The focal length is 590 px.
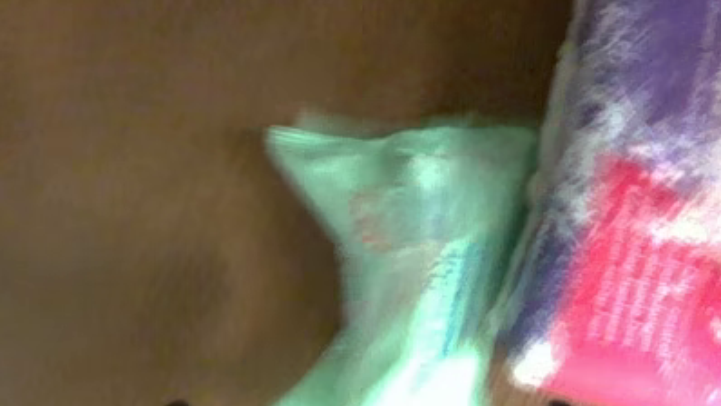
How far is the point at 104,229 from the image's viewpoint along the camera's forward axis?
0.764ft

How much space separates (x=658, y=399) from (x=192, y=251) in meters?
0.164

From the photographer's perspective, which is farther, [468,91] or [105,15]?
[105,15]

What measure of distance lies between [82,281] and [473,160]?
0.528ft

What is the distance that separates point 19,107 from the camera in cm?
24.3

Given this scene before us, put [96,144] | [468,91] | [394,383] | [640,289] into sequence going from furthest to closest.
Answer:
[96,144], [468,91], [394,383], [640,289]

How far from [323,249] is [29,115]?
0.136 meters

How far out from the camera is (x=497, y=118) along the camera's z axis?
210 mm

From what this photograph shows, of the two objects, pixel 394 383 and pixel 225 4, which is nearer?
pixel 394 383

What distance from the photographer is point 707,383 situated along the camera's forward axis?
0.465 feet

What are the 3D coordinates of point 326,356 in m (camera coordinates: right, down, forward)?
(-0.012, 0.055, 0.210)

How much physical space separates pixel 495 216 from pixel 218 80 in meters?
0.120

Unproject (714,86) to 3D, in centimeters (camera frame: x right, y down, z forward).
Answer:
(8.4, -2.8, 14.0)

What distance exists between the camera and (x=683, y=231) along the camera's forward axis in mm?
141

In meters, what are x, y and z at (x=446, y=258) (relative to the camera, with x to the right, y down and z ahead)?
(0.025, 0.016, 0.172)

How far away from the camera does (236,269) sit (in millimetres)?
222

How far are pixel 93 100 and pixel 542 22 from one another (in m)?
0.176

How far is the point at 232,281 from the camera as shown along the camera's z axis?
222 millimetres

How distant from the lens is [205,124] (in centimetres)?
22.9

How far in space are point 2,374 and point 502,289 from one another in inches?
7.99

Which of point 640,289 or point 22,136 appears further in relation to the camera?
point 22,136

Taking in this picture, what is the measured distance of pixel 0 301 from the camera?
0.238 meters

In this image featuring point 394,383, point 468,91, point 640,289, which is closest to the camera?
point 640,289
